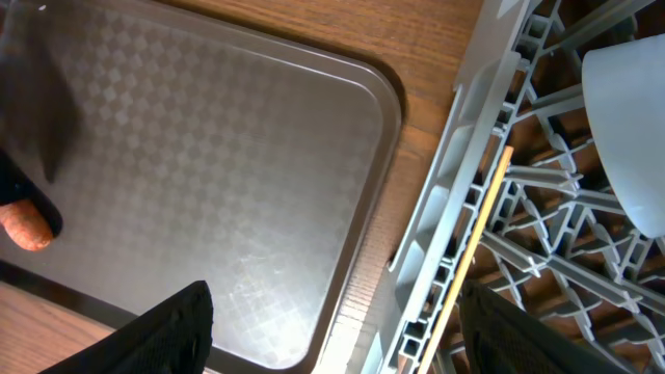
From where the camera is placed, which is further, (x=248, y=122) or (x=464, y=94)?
(x=248, y=122)

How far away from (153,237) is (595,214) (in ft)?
1.234

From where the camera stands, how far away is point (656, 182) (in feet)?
0.538

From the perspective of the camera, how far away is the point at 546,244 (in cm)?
25.6

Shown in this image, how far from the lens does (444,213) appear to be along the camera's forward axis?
0.187 m

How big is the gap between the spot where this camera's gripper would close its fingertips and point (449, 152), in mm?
156

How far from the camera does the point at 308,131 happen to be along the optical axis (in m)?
0.293

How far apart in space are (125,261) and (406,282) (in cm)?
27.2

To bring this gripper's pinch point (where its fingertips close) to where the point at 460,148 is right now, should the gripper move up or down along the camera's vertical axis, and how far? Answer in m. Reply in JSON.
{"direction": "up", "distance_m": 0.057}

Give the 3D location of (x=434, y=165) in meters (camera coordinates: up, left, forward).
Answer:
(0.015, -0.079, 0.252)

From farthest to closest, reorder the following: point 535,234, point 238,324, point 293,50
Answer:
point 238,324 > point 293,50 > point 535,234

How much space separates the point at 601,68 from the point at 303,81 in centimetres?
20.4

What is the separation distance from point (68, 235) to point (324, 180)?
0.263m

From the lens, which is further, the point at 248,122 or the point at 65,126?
the point at 65,126

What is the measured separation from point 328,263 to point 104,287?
0.742ft

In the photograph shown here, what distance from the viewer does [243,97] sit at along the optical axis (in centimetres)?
29.9

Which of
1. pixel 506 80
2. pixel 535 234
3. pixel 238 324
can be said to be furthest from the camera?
pixel 238 324

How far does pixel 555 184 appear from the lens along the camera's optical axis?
25.0cm

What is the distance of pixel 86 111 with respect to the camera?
12.60 inches

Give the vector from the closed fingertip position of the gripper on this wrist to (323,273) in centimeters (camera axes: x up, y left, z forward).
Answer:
(-4.3, 0.5, 20.4)

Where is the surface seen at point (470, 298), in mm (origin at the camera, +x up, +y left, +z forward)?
(-30, -37, 88)

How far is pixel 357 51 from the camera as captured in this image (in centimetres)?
28.5

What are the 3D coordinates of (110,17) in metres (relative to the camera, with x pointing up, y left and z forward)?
(0.157, 0.204, 0.312)

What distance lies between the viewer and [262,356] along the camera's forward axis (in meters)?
0.311

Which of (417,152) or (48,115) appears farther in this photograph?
(48,115)

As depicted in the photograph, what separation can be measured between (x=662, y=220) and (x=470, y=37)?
181mm

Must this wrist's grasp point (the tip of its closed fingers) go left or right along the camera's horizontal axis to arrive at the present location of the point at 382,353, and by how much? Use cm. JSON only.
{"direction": "right", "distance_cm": 3.3}
